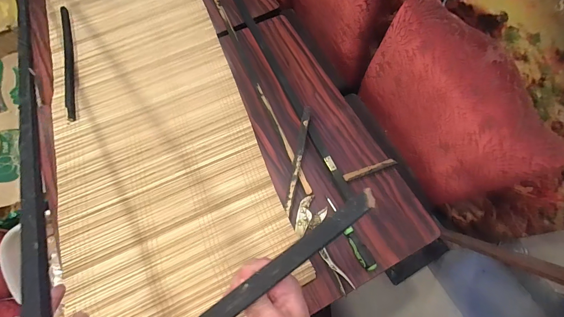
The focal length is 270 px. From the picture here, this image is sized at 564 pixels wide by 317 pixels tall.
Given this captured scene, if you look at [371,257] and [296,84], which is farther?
[296,84]

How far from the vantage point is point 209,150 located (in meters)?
0.733

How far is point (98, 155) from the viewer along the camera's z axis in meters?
0.735

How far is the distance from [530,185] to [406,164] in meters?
0.321

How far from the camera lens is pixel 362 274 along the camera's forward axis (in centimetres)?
61.5

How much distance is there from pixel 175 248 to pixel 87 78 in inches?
24.04

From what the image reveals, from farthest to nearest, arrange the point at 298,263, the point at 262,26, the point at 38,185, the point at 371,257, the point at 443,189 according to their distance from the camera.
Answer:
the point at 262,26, the point at 443,189, the point at 371,257, the point at 38,185, the point at 298,263

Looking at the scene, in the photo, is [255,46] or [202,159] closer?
[202,159]

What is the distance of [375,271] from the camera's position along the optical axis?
24.05 inches

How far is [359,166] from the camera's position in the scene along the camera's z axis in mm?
708

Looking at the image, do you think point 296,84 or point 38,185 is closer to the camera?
point 38,185

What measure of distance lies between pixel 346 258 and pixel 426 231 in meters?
0.207

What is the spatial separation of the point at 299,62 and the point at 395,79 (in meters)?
0.293

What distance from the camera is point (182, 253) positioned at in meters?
0.624

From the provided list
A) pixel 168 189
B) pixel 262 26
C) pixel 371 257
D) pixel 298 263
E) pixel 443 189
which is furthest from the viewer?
pixel 262 26

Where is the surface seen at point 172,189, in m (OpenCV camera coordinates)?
(-0.274, 0.079, 0.688)

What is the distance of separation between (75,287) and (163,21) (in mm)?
831

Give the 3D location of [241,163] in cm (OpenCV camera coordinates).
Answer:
(-10.5, 1.3, 71.8)

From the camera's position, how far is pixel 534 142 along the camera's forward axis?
20.91 inches

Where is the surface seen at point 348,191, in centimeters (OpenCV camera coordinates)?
(16.3, 8.0, 66.9)

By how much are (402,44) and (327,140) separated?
310 millimetres

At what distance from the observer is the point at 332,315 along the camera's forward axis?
3.999 feet

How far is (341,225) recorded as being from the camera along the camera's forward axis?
0.261 metres
